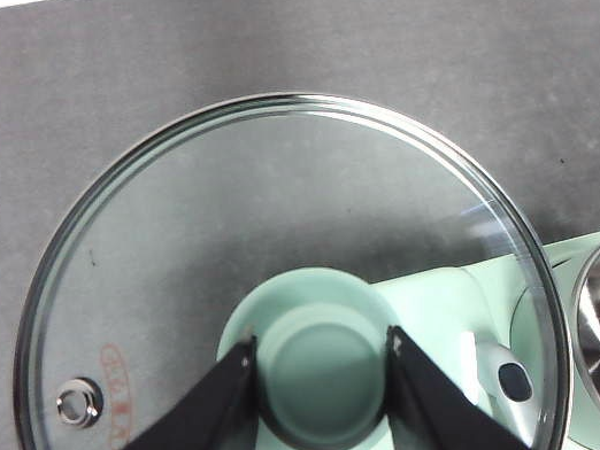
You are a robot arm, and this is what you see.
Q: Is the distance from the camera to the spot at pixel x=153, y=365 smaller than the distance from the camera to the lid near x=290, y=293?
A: no
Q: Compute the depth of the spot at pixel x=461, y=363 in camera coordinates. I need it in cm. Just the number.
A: 36.4
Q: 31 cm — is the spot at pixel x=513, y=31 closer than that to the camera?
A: no
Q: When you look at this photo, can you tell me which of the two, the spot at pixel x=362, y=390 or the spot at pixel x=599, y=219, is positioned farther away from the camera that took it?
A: spot at pixel x=599, y=219
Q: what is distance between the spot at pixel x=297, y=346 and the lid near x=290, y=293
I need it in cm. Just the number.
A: 1.6
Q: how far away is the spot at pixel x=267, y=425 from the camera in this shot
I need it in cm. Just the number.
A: 10.8
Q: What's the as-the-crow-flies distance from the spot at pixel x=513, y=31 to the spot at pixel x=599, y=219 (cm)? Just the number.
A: 22.4
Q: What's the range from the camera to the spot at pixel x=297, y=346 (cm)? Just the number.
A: 10.8
